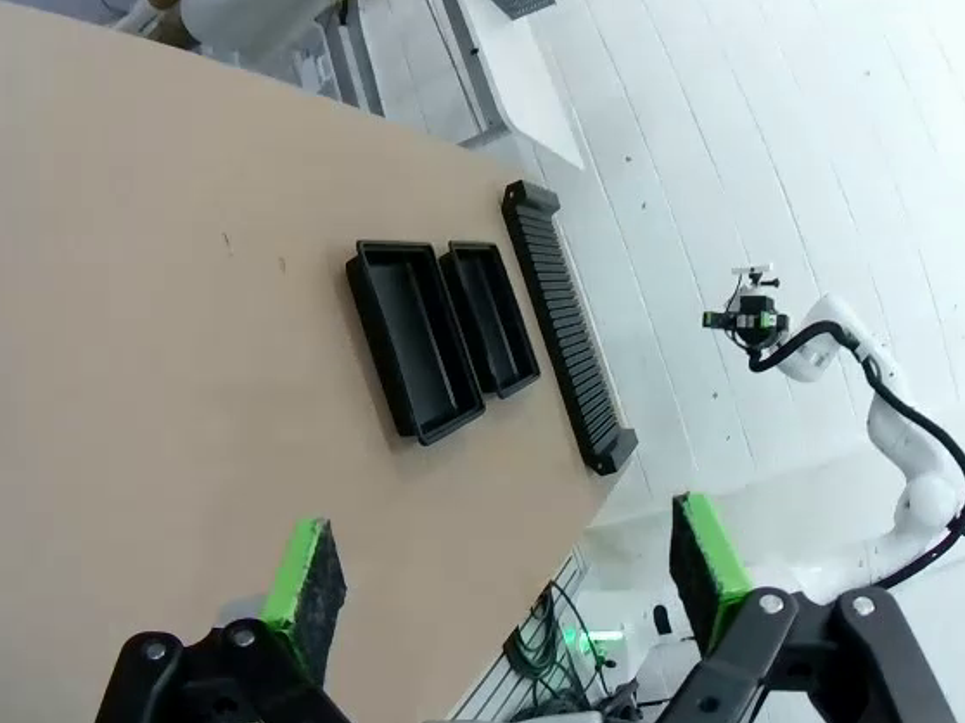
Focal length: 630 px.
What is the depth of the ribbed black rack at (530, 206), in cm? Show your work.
Actual size ≈ 47.2 cm
Opposite edges: (522, 182), (616, 469)
Size in pixels = √((616 − 522)² + (469 − 182)²) = 302 px
Depth = focal length × actual size / size in pixels = 630 × 47.2 / 302 = 98.5 cm
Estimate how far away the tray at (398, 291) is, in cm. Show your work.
Actual size ≈ 19.1 cm
Opposite edges: (383, 242), (446, 435)
Size in pixels = √((446 − 383)² + (435 − 242)²) = 203 px
Depth = focal length × actual size / size in pixels = 630 × 19.1 / 203 = 59.3 cm
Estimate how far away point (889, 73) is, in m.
1.76
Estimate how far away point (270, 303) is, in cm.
45.0
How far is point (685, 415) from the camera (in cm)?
209.8
